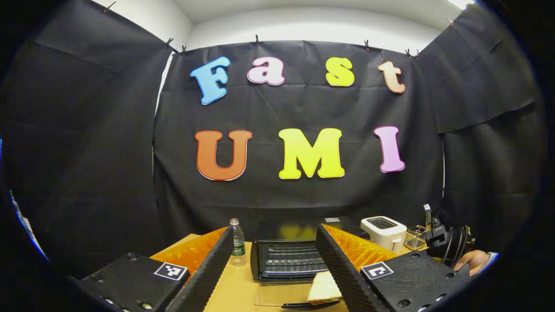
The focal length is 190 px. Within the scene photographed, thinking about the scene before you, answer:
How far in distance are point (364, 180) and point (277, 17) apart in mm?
1698

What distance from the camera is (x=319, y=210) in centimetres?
81.5

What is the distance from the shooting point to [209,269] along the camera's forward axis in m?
0.083

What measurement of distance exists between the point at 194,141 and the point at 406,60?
1.515m

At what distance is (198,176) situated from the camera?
0.852 m

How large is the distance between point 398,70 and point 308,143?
0.866m

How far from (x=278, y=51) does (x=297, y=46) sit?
13.8 cm

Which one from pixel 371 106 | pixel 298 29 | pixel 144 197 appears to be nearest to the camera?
pixel 144 197

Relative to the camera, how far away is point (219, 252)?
0.105 meters

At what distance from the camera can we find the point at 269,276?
1.350ft

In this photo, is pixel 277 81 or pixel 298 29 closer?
pixel 277 81

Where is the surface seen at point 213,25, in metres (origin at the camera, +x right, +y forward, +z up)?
(-0.616, 1.224, 1.414)

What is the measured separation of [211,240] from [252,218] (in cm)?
76.0

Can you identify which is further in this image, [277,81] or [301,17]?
[301,17]

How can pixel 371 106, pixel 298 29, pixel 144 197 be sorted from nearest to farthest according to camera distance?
pixel 144 197, pixel 371 106, pixel 298 29

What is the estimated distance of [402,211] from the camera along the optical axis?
789 millimetres

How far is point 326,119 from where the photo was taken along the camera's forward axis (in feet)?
3.055

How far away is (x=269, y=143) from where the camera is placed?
2.946 ft

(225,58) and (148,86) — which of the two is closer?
(148,86)

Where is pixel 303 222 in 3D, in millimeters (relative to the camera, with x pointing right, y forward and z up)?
(88, 579, -257)

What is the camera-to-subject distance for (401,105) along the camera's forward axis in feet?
2.813

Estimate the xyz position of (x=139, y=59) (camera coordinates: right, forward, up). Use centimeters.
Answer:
(-76.3, 63.5, 59.6)

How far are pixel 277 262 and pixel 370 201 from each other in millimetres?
581
